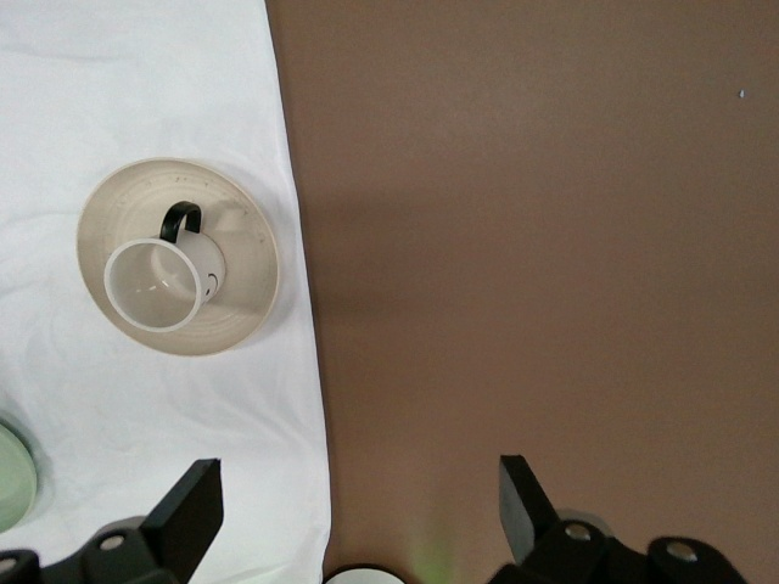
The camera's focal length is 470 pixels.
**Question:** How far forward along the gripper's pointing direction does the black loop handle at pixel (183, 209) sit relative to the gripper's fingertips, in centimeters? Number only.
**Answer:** 32.4

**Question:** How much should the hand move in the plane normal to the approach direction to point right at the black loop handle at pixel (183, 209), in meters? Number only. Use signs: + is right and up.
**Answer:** (-0.197, 0.108)

